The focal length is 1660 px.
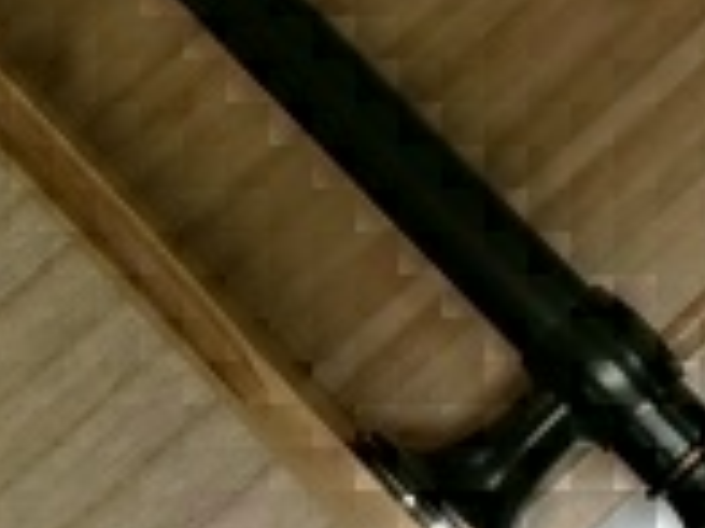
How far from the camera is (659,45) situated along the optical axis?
428mm

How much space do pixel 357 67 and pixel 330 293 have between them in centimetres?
7.5

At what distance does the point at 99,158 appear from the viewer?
16.09 inches

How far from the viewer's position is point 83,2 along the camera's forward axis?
0.451m

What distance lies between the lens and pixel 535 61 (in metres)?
0.432

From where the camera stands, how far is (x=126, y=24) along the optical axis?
449mm

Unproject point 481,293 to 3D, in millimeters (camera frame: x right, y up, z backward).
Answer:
(29, -7, -368)

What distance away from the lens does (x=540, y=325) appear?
36.1 cm

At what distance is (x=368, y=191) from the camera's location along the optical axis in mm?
377

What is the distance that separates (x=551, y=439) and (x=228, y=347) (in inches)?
2.85

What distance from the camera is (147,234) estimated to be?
0.362 metres

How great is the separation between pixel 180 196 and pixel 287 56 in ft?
0.249

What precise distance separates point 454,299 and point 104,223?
107mm

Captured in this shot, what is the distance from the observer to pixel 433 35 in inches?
17.19

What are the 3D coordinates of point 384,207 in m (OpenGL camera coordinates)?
(0.007, 0.013, -0.376)

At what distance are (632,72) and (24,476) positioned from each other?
18.8cm

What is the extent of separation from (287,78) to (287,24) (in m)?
0.013

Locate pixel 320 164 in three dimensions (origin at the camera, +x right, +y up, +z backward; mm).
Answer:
(-8, 26, -438)
